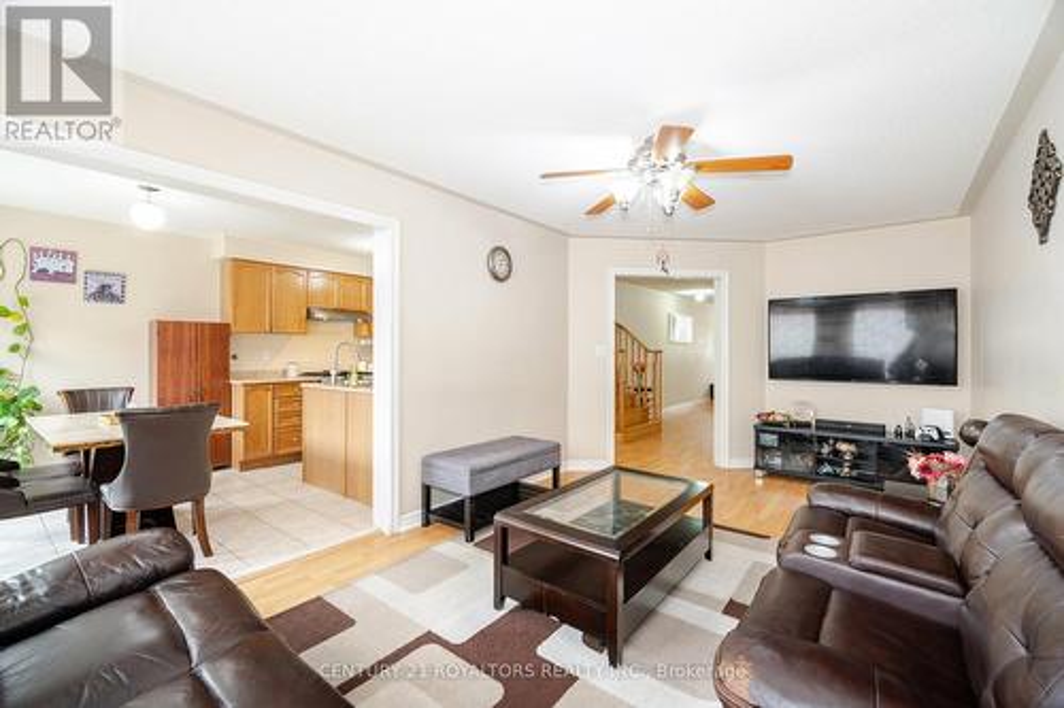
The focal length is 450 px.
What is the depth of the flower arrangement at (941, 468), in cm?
242.2
